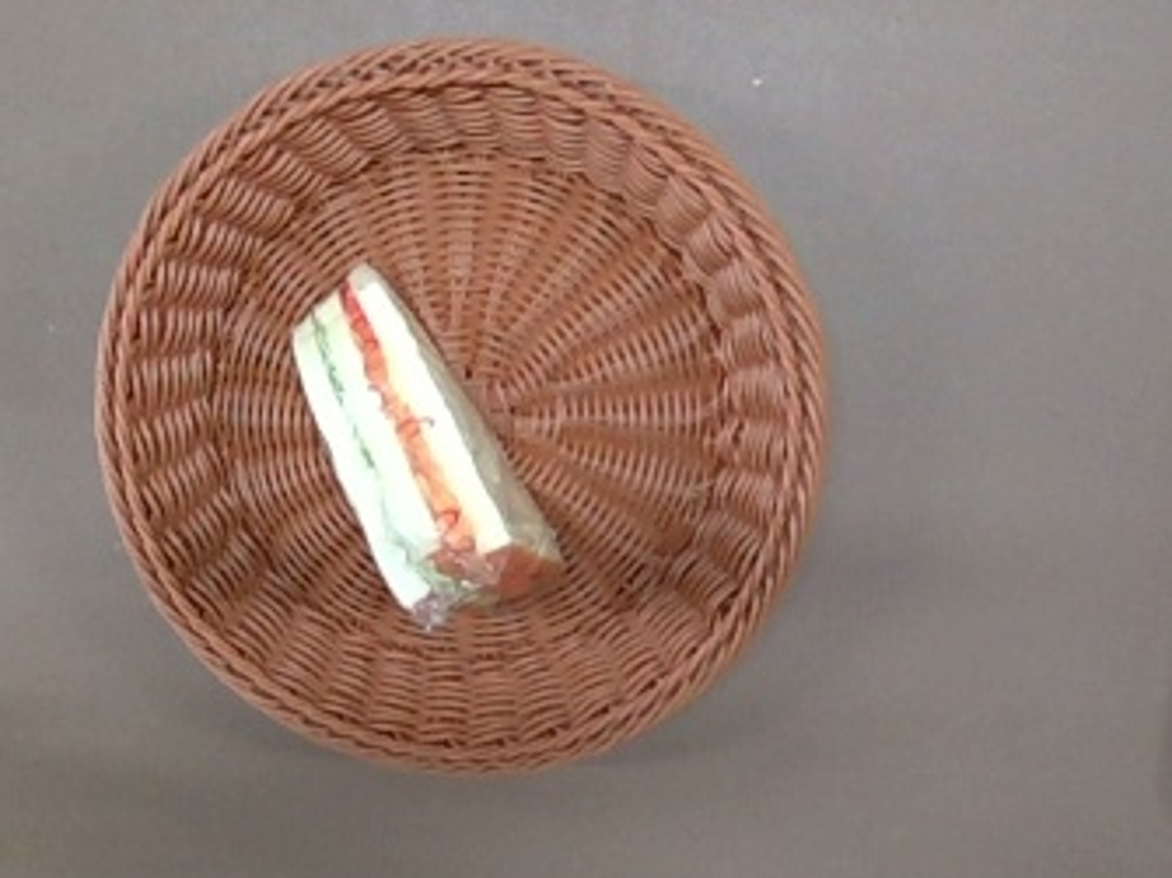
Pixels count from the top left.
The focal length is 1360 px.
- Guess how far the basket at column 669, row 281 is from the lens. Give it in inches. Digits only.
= 22.1
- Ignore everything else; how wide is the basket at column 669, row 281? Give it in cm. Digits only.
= 29.2
